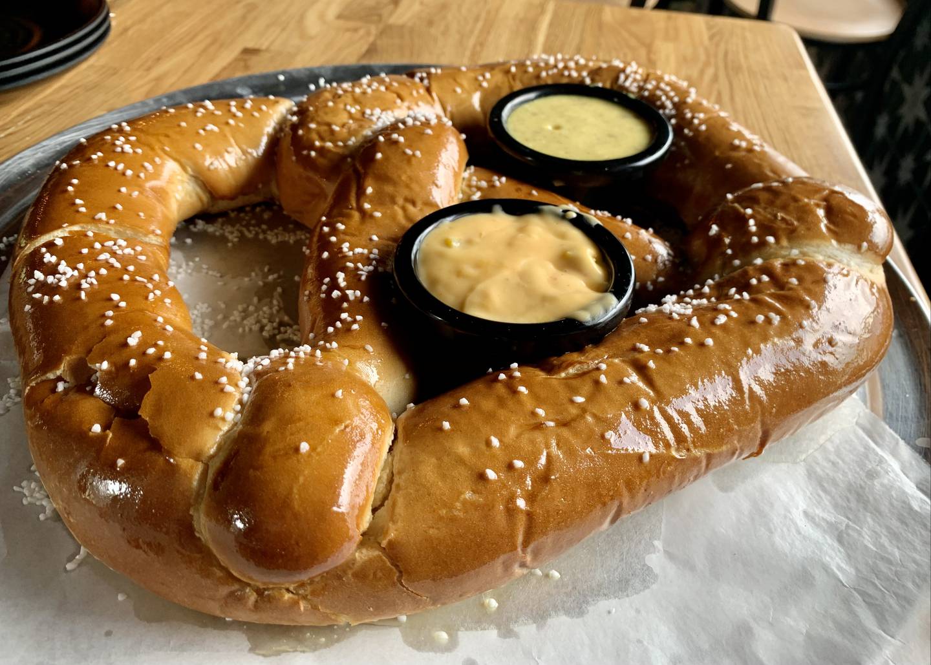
[request] Along the viewing direction, how far away is the black dipping cup seen at (501, 337), in cm?
[reply] 31.7 cm
[request] What's the range from the camera to the point at (699, 416), in cm?
[reply] 31.5 cm
[request] how far apart the black dipping cup seen at (501, 337) and the black ramekin rim seen at (500, 327)
(Unit: cm)
[reply] 0.3 cm
[request] Need depth of the jalapeno cheese sauce seen at (515, 268) from the camera. (Unit: cm)
[reply] 33.5 cm
[request] Is the black ramekin rim seen at (500, 327) nearer the camera than the point at (533, 110) is?
[reply] yes
[request] Give the 3D distance separating the jalapeno cheese sauce seen at (515, 268) and the point at (620, 561). (Unit: cm)
[reply] 9.3 cm
